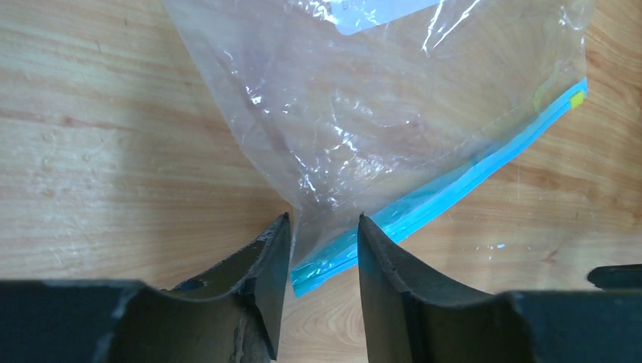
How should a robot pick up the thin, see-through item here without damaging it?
Pinch it gently by an edge.

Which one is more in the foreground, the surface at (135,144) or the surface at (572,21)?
The surface at (135,144)

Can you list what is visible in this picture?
A clear plastic zip bag with a blue strip, a wood-grain surface, black gripper fingers and a small dark object at the right edge.

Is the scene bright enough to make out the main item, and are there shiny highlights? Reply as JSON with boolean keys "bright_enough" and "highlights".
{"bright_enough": true, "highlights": true}

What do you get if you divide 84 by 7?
Dividing 84 by 7 gives 12.

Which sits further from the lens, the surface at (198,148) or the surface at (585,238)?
The surface at (585,238)

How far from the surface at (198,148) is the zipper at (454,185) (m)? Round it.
About 0.13 meters

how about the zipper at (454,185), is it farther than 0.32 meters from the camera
Nope

